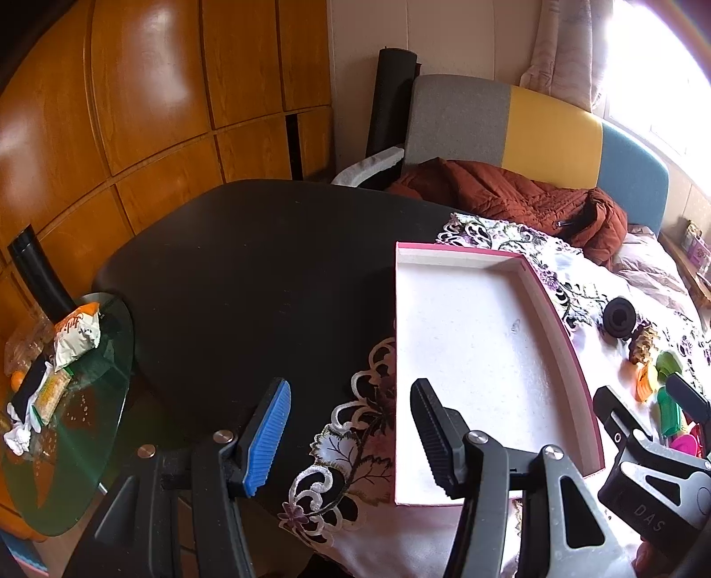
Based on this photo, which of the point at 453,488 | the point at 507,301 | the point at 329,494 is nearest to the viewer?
the point at 453,488

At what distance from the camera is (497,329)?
0.270 m

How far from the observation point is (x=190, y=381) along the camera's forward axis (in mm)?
247

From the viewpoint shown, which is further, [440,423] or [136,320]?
[136,320]

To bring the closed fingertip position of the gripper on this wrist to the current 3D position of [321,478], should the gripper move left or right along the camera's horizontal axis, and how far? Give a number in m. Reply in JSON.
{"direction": "left", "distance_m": 0.021}

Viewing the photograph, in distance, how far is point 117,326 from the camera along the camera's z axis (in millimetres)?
313

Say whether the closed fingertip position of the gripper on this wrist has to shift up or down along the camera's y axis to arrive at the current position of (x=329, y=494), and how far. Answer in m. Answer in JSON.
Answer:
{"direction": "down", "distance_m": 0.102}

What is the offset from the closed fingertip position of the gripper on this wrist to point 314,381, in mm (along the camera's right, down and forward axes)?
(-32, 30, 114)

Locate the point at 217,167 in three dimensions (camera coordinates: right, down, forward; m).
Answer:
(-0.457, -0.494, 0.771)

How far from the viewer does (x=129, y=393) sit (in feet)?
0.783

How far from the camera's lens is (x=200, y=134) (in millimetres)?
649

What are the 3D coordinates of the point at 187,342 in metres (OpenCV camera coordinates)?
(-0.194, 0.037, 0.284)

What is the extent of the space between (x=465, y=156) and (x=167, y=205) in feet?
3.337

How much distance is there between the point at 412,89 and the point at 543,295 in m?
0.992

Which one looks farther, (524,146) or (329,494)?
(524,146)

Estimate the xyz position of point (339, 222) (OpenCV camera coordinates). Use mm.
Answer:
(-18, -154, 458)

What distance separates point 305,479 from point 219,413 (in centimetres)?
10.3

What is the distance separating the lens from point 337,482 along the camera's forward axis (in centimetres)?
17.6

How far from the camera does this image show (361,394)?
230 millimetres

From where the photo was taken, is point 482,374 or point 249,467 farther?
point 482,374

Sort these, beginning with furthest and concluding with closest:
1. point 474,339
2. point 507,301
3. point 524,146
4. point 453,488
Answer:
1. point 524,146
2. point 507,301
3. point 474,339
4. point 453,488

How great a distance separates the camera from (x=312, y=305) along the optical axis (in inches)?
12.39

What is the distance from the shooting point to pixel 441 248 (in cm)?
33.9

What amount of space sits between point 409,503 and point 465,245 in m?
0.368

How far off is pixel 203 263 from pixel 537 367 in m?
0.482

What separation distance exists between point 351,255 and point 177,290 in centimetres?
26.9

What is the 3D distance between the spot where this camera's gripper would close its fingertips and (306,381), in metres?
0.124
